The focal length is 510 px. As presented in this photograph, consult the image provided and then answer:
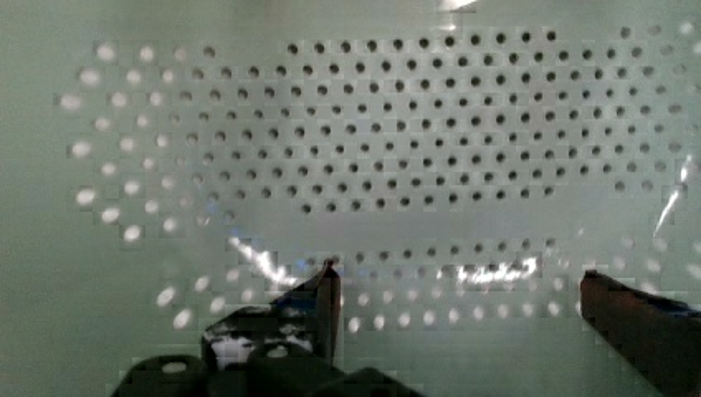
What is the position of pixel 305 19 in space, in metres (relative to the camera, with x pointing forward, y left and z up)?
(0.172, 0.018, 0.059)

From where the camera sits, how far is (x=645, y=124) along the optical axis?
174 millimetres

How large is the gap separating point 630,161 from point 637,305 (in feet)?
0.187

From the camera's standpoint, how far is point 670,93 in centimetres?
17.3

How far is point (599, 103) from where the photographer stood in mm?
174

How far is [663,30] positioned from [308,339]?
0.510 feet

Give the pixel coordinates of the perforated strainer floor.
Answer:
(414, 149)

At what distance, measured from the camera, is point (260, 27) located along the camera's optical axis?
172mm

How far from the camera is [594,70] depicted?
173mm

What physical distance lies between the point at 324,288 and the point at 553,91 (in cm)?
10.2

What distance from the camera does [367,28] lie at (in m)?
0.173

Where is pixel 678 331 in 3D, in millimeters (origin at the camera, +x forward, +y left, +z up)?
(122, -76, -33)

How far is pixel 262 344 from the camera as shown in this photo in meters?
0.107

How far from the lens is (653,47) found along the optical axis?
6.78 inches
